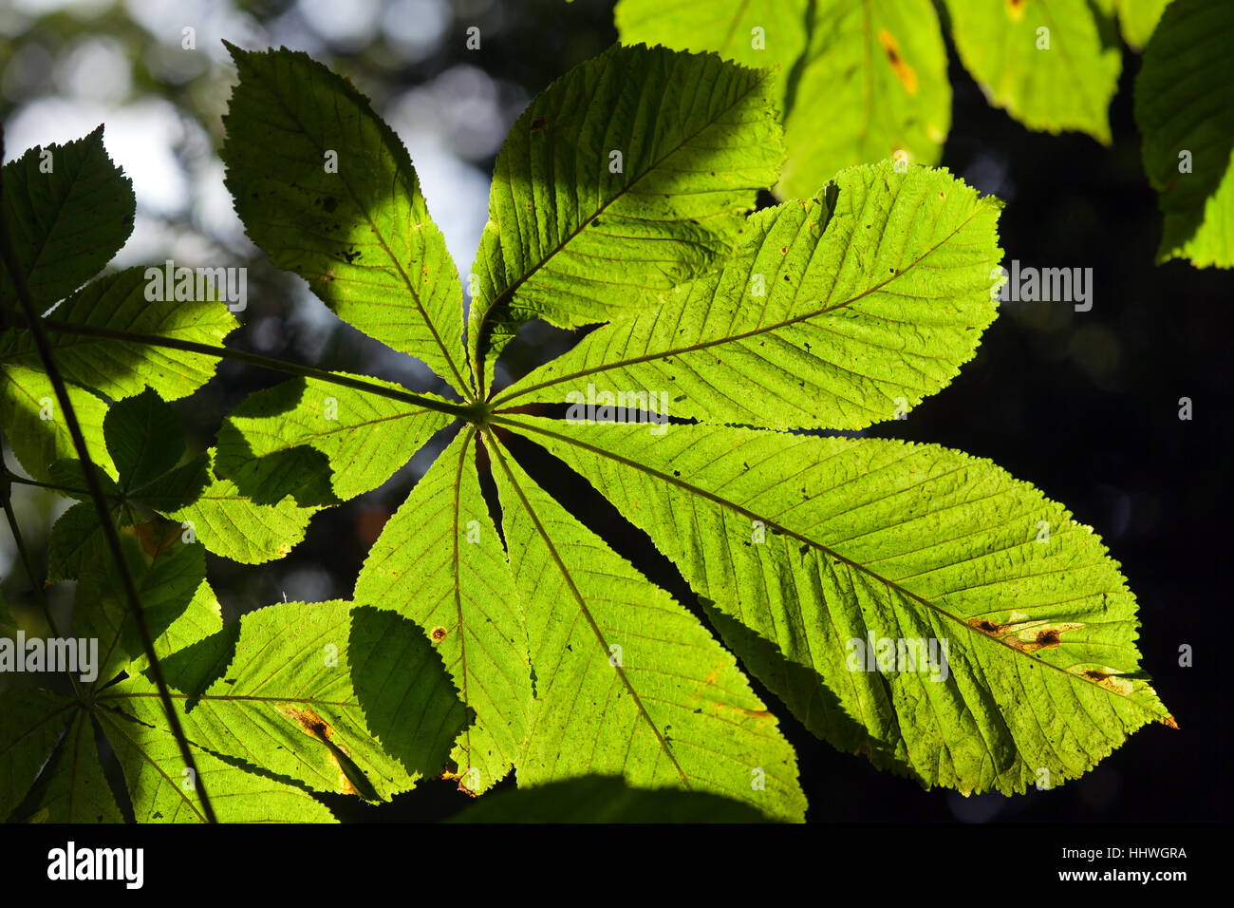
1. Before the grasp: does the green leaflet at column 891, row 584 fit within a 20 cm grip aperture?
Yes.
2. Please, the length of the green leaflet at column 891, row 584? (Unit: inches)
7.6 in.
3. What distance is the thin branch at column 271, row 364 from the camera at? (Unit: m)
0.274 m.
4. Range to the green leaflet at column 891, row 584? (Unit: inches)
11.0 in.
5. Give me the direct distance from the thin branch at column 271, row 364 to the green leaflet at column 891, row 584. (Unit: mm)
173 mm.
